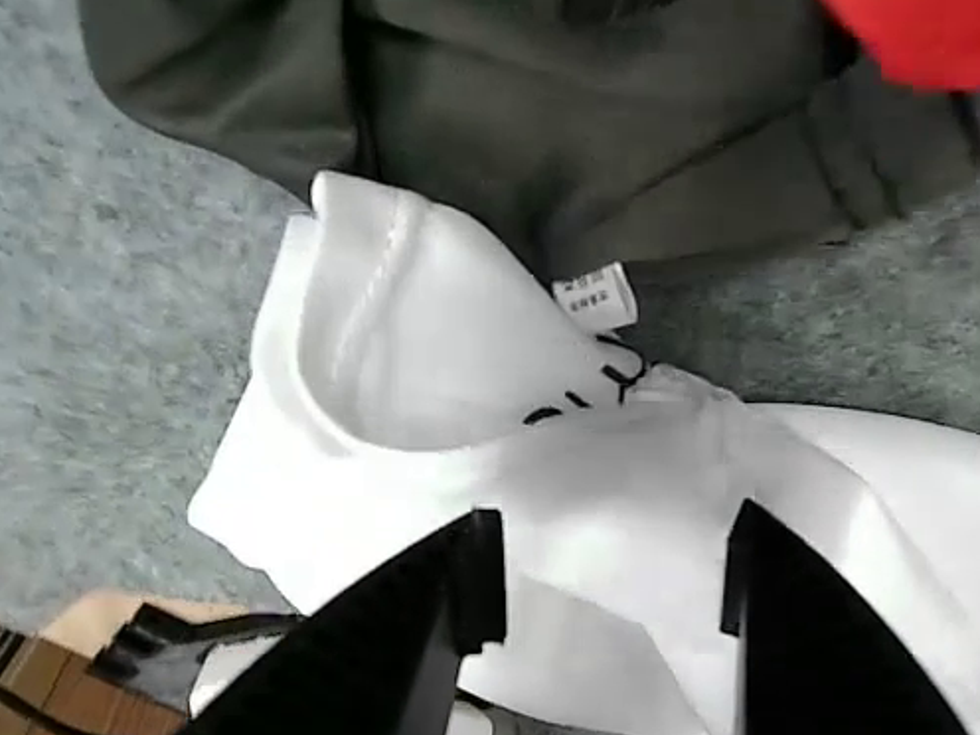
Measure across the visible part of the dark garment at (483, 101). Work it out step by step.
Physical size ≈ 13.3 cm
Edges: (115, 101), (963, 101)
Size in the image = 963 − 115 = 848 px
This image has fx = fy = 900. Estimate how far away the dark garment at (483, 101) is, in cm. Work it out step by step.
Distance from the camera = focal length × physical size ÷ size in the image = 900 × 13.3 ÷ 848 = 14.1 cm
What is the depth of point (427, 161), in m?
0.16
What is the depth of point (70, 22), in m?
0.15
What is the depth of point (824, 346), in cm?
19.0
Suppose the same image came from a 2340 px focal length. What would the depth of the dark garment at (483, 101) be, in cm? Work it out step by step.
Distance from the camera = focal length × physical size ÷ size in the image = 2340 × 13.3 ÷ 848 = 36.7 cm
